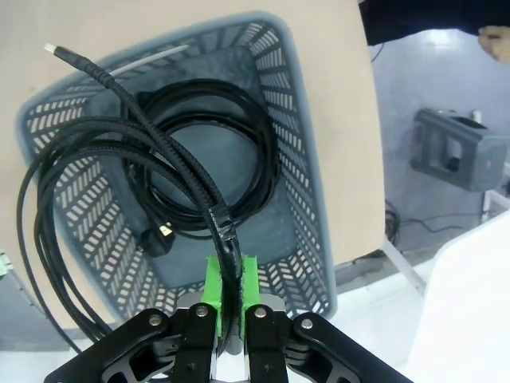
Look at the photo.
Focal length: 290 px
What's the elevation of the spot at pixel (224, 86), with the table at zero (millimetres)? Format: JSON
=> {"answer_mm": 25}
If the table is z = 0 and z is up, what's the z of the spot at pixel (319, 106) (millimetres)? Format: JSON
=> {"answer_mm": 0}
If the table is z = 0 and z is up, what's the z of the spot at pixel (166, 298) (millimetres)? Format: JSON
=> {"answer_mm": 24}
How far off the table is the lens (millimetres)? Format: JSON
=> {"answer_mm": 327}
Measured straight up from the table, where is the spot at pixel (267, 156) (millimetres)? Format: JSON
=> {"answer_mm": 20}
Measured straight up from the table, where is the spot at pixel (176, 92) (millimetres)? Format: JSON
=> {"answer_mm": 28}
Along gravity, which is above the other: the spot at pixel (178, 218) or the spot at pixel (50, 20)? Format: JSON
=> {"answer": "spot at pixel (178, 218)"}
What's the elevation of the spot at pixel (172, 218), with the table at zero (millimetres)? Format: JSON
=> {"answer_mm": 31}
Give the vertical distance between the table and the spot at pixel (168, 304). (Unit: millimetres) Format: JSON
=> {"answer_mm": 34}
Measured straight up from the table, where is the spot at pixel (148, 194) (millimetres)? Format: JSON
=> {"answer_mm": 24}
